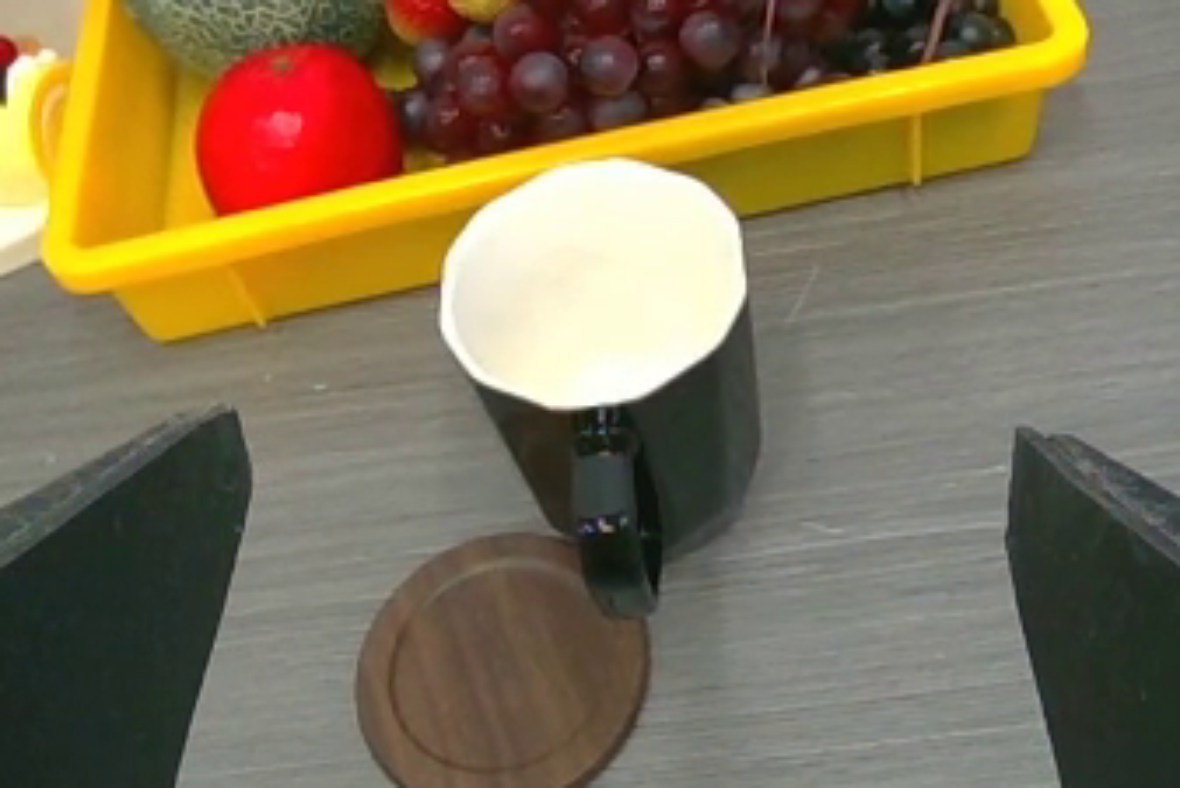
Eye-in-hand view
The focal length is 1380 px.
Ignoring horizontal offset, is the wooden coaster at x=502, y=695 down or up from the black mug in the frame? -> down
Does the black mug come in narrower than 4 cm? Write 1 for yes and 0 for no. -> 0
